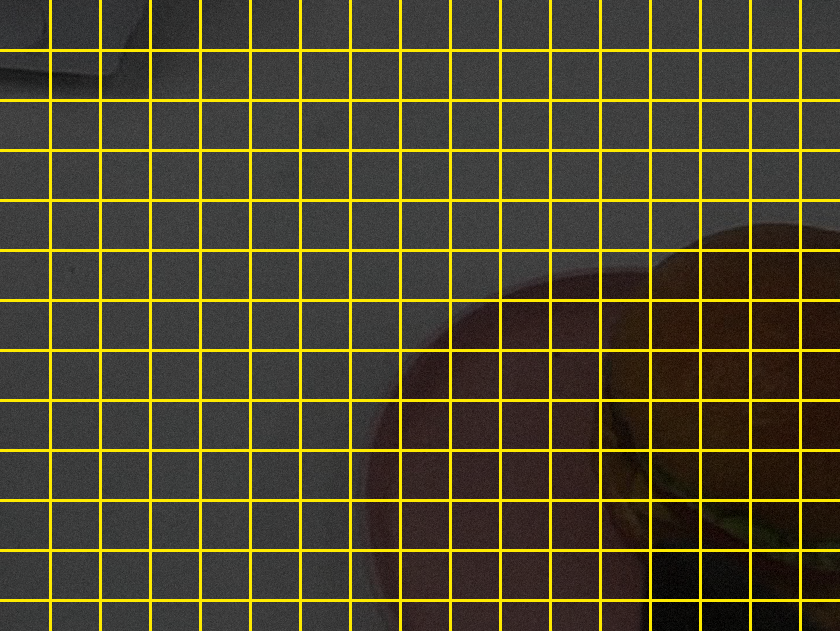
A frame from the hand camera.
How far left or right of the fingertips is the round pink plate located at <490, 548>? right by 61 millimeters
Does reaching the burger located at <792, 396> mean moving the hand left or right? right
